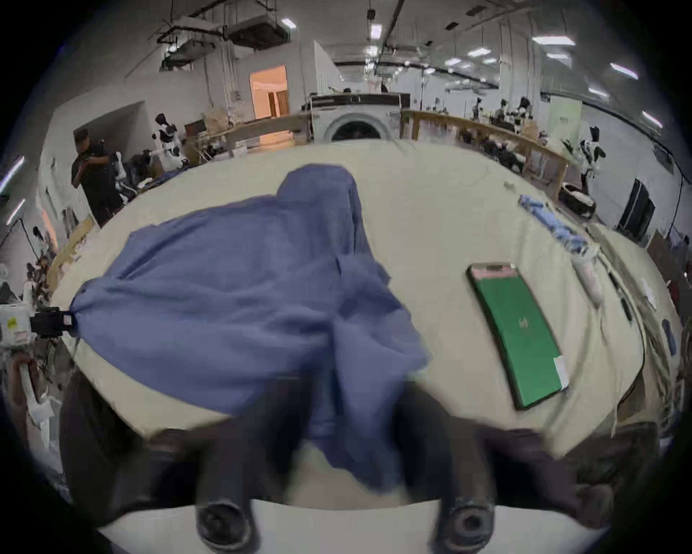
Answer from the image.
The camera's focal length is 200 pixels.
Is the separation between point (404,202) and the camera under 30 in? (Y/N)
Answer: Y
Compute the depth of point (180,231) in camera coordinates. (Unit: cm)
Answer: 28.6 cm
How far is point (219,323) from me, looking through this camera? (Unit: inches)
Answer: 6.4 in
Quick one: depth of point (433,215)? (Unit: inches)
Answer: 11.6 in
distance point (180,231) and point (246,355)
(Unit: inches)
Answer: 12.6 in
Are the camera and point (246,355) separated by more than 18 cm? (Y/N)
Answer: N
